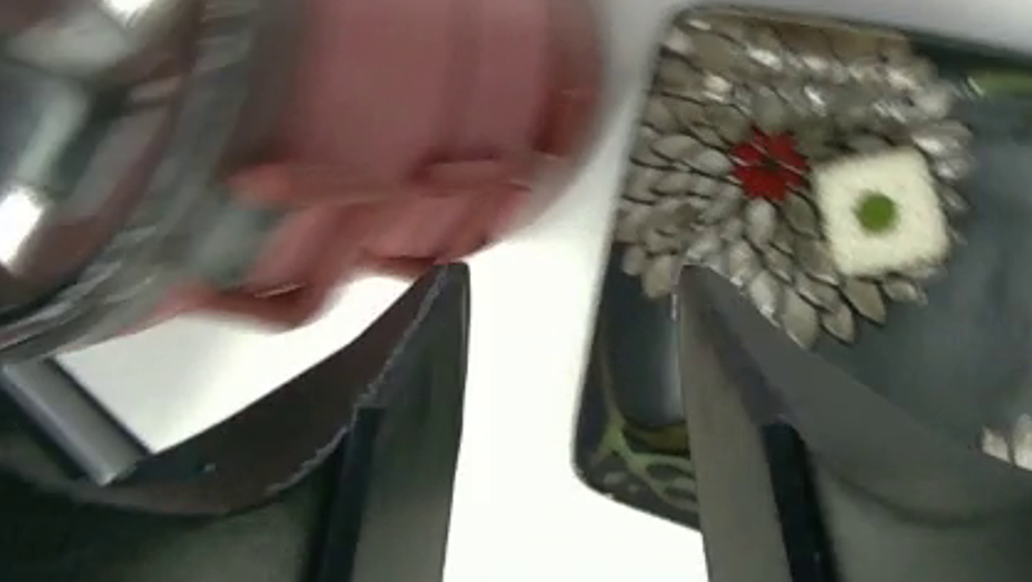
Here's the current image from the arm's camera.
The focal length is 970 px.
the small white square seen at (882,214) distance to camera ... 33.4 centimetres
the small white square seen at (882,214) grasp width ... 3.9 centimetres
